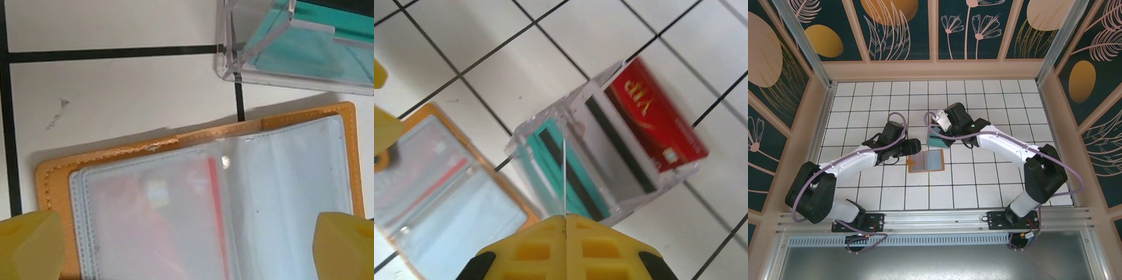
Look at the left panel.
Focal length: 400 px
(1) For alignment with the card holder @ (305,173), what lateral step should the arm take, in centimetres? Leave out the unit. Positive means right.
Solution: 5.6
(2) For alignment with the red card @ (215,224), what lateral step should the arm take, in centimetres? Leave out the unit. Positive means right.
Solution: 1.2
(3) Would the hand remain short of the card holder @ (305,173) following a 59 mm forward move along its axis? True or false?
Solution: True.
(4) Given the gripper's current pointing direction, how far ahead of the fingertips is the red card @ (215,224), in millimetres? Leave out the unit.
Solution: 56
